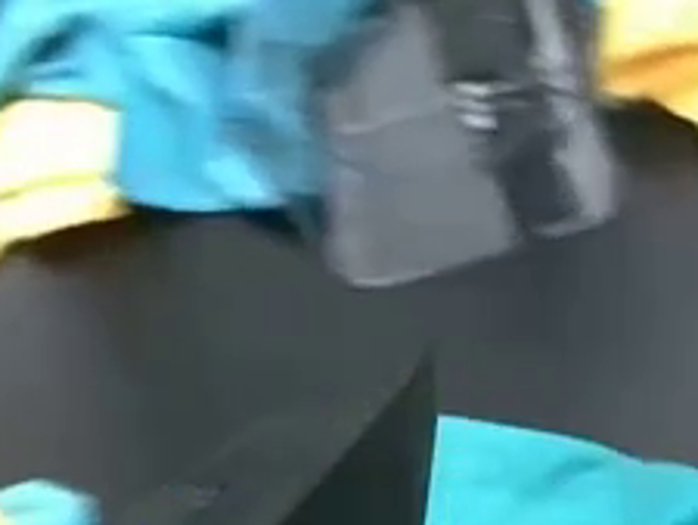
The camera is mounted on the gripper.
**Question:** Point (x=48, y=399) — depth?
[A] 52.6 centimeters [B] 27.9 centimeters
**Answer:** A

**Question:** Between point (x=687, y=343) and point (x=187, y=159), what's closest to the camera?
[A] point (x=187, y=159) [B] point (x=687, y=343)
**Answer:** B

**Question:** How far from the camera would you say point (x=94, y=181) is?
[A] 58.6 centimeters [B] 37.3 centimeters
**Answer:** A

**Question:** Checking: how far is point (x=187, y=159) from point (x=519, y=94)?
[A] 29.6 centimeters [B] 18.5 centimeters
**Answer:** B

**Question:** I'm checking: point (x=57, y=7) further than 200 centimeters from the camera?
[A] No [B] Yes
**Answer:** A

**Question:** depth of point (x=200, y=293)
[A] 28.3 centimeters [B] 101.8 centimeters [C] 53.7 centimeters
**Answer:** C

